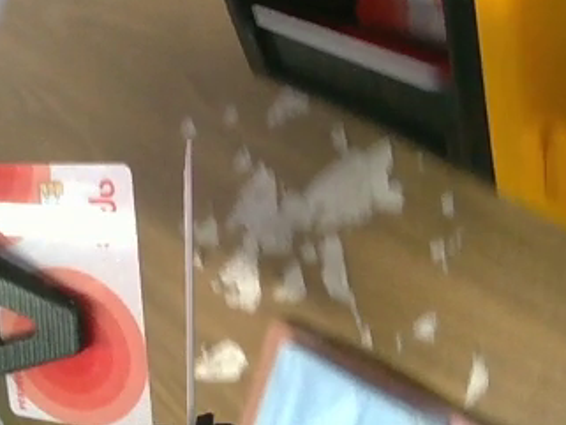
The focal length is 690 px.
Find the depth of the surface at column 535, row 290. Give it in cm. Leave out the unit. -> 22
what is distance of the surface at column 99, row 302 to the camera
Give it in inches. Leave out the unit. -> 8
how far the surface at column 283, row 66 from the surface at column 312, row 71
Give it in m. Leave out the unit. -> 0.02
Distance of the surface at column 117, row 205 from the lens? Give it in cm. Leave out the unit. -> 19
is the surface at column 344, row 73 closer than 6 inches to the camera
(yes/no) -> No.
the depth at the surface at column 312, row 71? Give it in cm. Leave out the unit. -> 24
